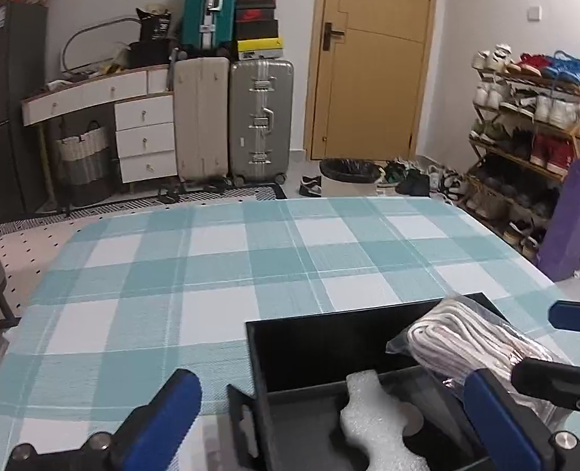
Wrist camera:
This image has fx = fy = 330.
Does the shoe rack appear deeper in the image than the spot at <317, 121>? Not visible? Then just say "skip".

nope

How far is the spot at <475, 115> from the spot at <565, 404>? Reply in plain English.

Around 87.4 in, point to point.

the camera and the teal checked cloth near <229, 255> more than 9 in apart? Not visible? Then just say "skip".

yep

